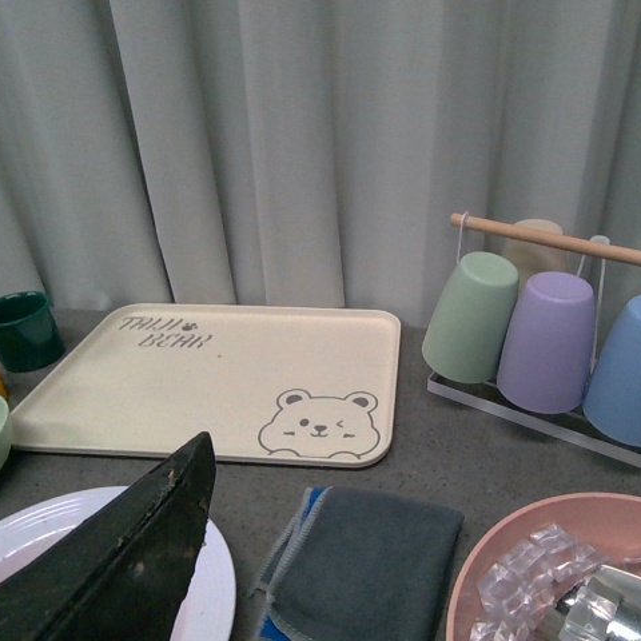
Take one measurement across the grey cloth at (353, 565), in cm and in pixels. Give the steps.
Real size ≈ 12.9 cm
Endpoints: (269, 562), (448, 570)
Size in pixels = √((448 − 269)² + (570 − 562)²) = 179 px
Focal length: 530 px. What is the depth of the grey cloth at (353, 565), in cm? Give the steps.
Depth = focal length × real size ÷ size in pixels = 530 × 12.9 ÷ 179 = 38.2 cm
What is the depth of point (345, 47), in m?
0.545
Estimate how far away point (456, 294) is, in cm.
46.9
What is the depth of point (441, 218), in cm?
61.1
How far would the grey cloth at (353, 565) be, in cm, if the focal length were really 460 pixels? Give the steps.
Depth = focal length × real size ÷ size in pixels = 460 × 12.9 ÷ 179 = 33.2 cm
